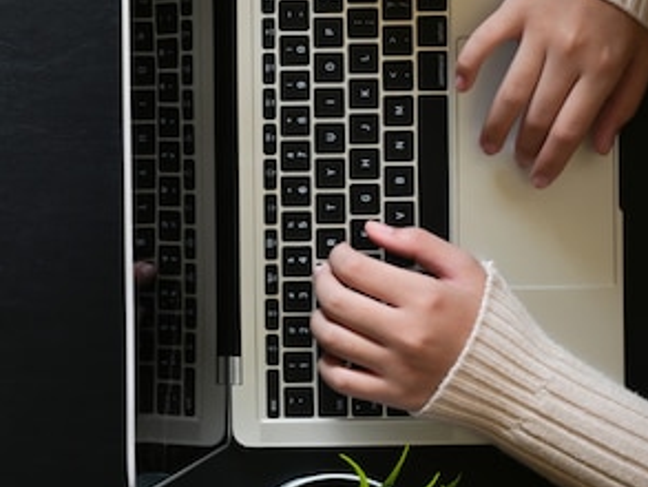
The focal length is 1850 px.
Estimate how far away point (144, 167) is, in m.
0.937
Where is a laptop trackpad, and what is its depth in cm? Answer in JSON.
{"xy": [531, 213], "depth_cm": 99.8}
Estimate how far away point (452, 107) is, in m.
0.997
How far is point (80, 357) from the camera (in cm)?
104.8
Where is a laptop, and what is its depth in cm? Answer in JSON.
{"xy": [319, 142], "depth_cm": 100.0}
